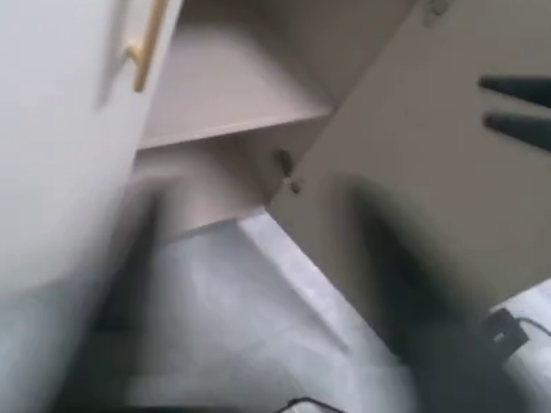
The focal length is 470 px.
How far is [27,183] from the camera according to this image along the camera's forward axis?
486 millimetres

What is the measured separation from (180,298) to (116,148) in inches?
18.00

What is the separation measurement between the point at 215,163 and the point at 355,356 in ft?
1.680

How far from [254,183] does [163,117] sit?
1.400ft

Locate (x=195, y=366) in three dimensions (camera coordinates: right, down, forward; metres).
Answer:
(-0.149, 0.300, 0.854)

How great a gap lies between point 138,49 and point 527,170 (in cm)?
51.1

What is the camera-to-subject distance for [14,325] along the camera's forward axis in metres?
0.747

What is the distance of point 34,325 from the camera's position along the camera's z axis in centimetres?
76.2

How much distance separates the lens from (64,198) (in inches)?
21.63

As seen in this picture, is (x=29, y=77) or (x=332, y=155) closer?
(x=29, y=77)

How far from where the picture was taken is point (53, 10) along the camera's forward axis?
0.337 metres

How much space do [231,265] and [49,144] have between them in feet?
1.975

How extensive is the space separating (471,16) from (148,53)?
42.5 cm

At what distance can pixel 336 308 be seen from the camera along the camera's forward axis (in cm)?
106.1

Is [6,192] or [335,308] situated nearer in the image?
[6,192]

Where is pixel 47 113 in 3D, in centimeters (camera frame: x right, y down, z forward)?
(-21.5, -8.8, 41.8)

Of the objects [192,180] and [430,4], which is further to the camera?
[192,180]

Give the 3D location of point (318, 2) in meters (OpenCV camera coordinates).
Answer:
(0.068, -0.334, 0.772)

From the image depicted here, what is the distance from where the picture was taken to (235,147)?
1041 millimetres

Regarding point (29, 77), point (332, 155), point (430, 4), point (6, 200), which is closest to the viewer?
point (29, 77)

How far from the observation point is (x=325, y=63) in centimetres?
80.6

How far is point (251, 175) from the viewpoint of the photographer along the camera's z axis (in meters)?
1.025

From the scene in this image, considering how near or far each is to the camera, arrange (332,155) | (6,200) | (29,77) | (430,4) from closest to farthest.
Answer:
(29,77) < (6,200) < (430,4) < (332,155)
